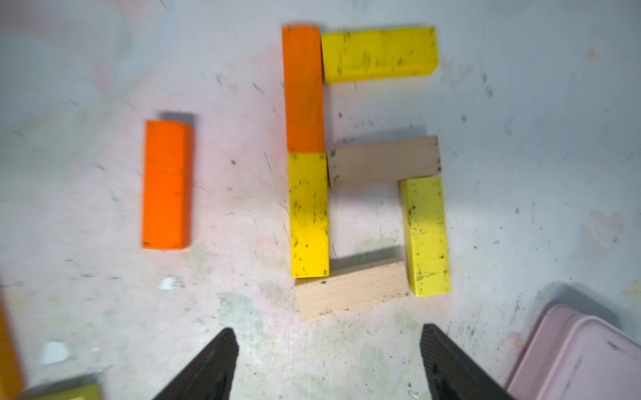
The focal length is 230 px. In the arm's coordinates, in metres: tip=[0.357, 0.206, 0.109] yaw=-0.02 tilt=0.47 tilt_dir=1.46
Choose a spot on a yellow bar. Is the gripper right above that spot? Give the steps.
Yellow bar: pixel (378, 55)
Going straight down, the gripper lands at: (320, 277)
Offset right in the image ≈ 0.043 m
Offset up in the image ≈ 0.160 m
Image right, in the arm's axes = (cos(yaw), sin(yaw)) = (cos(-0.02), sin(-0.02)) = (1.000, -0.020)
Image up, in the arm's axes = (-sin(yaw), cos(yaw)) = (0.020, 1.000)
Move = offset right * image right + offset up * image up = 0.043 * (1.000, -0.020) + 0.160 * (0.020, 1.000) = (0.046, 0.159) m
New position = tip + move = (0.357, 0.206) + (0.046, 0.159) = (0.403, 0.365) m
Length of the move = sqrt(0.046^2 + 0.159^2) = 0.166 m
Lined up (within 0.02 m)? 0.166 >= 0.02, so no
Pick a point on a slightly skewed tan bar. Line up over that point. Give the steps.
Slightly skewed tan bar: pixel (350, 290)
Going straight down, the gripper lands at: (320, 277)
Offset right in the image ≈ 0.023 m
Offset up in the image ≈ -0.010 m
Image right, in the arm's axes = (cos(yaw), sin(yaw)) = (cos(-0.02), sin(-0.02)) = (1.000, -0.020)
Image up, in the arm's axes = (-sin(yaw), cos(yaw)) = (0.020, 1.000)
Move = offset right * image right + offset up * image up = 0.023 * (1.000, -0.020) + (-0.010) * (0.020, 1.000) = (0.023, -0.010) m
New position = tip + move = (0.357, 0.206) + (0.023, -0.010) = (0.380, 0.196) m
Length of the move = sqrt(0.023^2 + (-0.010)^2) = 0.025 m
Lined up before moving (within 0.02 m)? 0.025 >= 0.02, so no
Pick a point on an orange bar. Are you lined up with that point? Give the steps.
Orange bar: pixel (302, 90)
Going straight down, the gripper lands at: (320, 277)
Offset right in the image ≈ -0.015 m
Offset up in the image ≈ 0.133 m
Image right, in the arm's axes = (cos(yaw), sin(yaw)) = (cos(-0.02), sin(-0.02)) = (1.000, -0.020)
Image up, in the arm's axes = (-sin(yaw), cos(yaw)) = (0.020, 1.000)
Move = offset right * image right + offset up * image up = -0.015 * (1.000, -0.020) + 0.133 * (0.020, 1.000) = (-0.012, 0.133) m
New position = tip + move = (0.357, 0.206) + (-0.012, 0.133) = (0.345, 0.339) m
Length of the move = sqrt((-0.012)^2 + 0.133^2) = 0.134 m
Lined up (within 0.02 m)? 0.134 >= 0.02, so no
